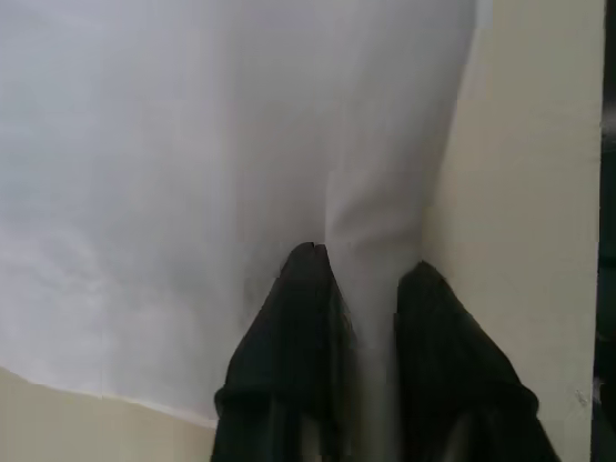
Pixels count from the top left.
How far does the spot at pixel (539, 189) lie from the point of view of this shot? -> 0.091 m
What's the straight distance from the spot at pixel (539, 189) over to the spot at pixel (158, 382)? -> 0.093 m
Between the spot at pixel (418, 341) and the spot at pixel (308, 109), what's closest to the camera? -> the spot at pixel (418, 341)
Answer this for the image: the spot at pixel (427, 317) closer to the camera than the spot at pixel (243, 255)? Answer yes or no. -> yes
